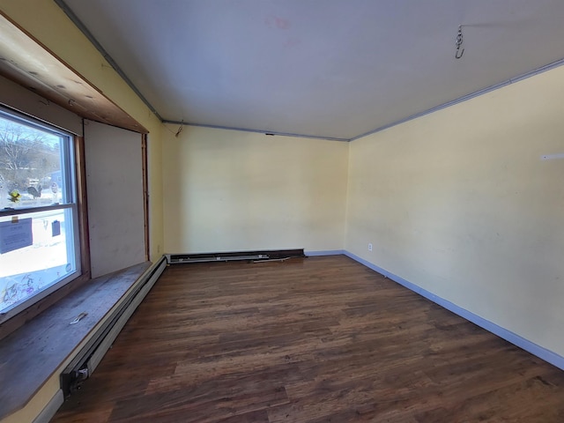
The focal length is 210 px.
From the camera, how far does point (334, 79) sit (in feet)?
6.76

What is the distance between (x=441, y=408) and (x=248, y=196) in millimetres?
3446

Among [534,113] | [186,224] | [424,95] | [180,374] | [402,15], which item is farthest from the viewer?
[186,224]

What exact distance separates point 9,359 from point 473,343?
11.2 feet

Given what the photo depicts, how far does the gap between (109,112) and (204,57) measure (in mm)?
1120

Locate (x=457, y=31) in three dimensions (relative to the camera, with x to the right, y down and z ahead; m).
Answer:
(1.15, -1.18, 1.41)

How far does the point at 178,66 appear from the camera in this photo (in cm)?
191

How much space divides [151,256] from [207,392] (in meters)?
2.22

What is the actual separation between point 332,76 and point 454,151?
167 centimetres

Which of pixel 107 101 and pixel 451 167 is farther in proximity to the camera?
pixel 451 167

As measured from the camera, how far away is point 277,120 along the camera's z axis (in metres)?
3.32

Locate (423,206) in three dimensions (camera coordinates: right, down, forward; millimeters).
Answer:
(1868, -64, 2838)

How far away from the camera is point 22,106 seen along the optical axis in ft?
4.78

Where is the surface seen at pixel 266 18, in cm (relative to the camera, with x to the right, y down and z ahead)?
(-10, -121, 134)

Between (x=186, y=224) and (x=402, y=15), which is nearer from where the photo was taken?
(x=402, y=15)

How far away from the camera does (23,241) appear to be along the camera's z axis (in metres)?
1.54

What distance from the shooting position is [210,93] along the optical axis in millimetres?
2447

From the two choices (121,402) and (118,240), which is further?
(118,240)

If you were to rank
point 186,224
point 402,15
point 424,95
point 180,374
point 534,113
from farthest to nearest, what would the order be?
point 186,224
point 424,95
point 534,113
point 180,374
point 402,15

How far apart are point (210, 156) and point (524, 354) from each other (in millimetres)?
4429

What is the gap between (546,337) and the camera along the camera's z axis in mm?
1785

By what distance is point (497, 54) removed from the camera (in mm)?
1622

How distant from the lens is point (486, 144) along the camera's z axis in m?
2.16
